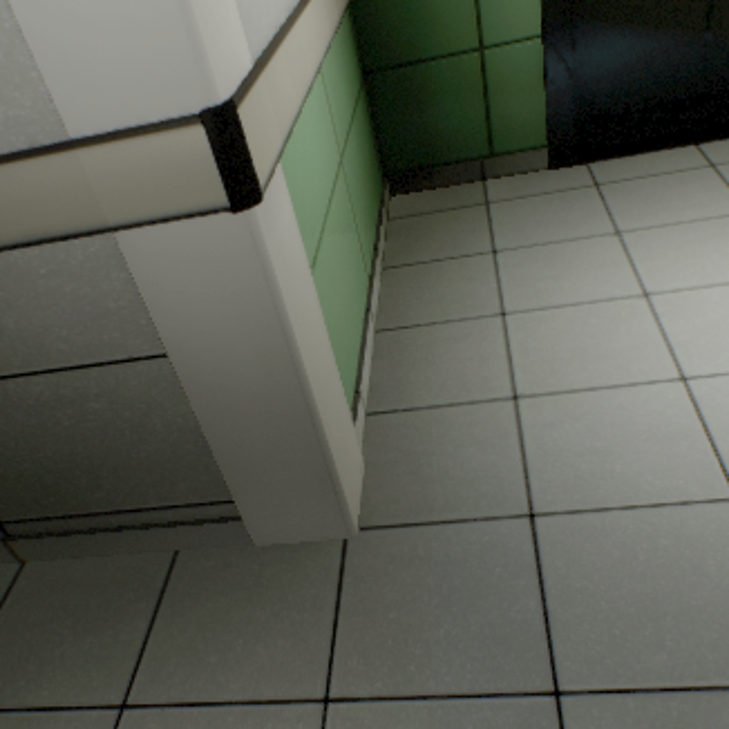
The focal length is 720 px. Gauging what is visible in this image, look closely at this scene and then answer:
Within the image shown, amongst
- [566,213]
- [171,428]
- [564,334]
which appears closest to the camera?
[171,428]

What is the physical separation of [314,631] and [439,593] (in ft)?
1.05

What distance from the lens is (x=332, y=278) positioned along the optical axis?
219 centimetres

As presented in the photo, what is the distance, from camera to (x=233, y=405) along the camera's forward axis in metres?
1.69

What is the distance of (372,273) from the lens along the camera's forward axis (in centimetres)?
294

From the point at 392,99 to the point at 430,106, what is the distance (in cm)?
19

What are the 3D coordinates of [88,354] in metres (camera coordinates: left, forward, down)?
(0.64, 1.66, -0.02)

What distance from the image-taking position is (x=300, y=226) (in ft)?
6.18

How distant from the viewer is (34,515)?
2.01m

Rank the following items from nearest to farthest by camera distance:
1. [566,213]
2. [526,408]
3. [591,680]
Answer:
[591,680], [526,408], [566,213]

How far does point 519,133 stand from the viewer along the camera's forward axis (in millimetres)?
3595

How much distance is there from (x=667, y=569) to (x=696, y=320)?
3.45 feet

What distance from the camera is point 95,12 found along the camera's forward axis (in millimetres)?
1215

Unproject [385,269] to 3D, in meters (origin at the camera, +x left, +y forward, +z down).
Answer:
(-0.09, 3.16, -0.40)

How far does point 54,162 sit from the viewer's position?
53.0 inches

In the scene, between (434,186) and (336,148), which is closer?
(336,148)

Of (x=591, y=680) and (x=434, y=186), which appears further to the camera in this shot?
(x=434, y=186)

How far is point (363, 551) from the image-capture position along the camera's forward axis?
1.89 m

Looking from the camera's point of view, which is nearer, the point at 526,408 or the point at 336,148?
the point at 526,408

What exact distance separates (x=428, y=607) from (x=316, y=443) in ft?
1.58

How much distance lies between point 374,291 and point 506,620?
1.54 metres

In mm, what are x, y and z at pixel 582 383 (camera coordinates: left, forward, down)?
(-685, 2271, 68)

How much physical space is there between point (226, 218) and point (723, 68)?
9.95 ft
